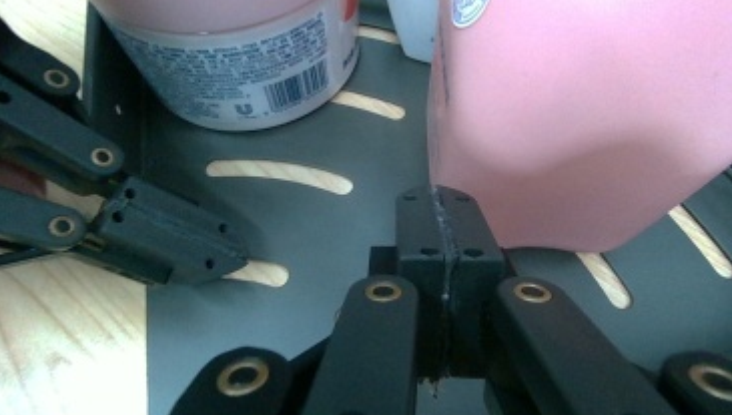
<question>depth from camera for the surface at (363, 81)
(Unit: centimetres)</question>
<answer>approximately 18.5 cm</answer>
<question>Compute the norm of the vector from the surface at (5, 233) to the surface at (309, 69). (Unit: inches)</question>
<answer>approximately 3.9 in</answer>
